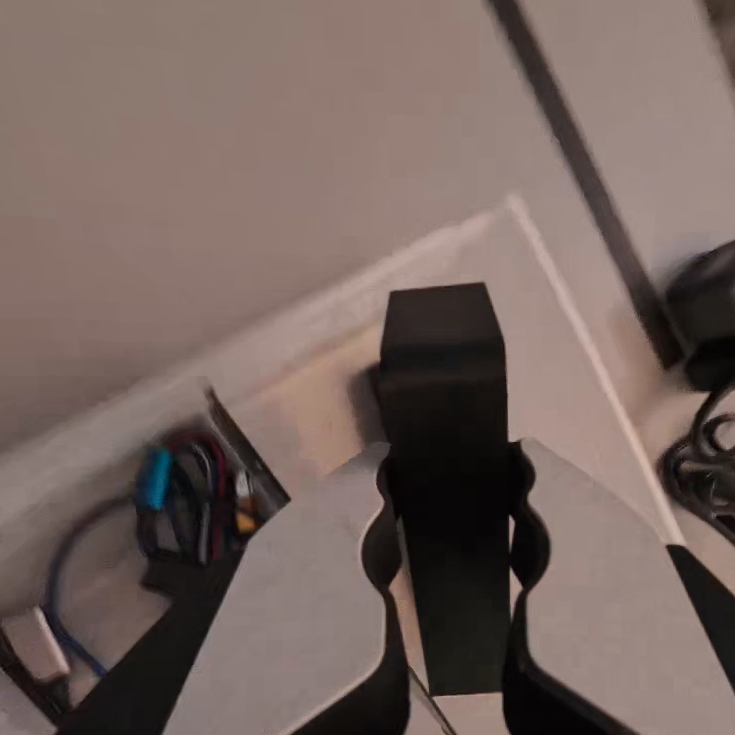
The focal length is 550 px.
Between pixel 650,65 and pixel 232,679, the one more in the foreground is pixel 232,679.
Between pixel 122,424 and pixel 701,342, the one more in the foreground is pixel 122,424.
Between pixel 366,551 and pixel 421,477, the one more in the foreground is pixel 366,551.
From the lens, pixel 111,555 is about 26.5 cm away.
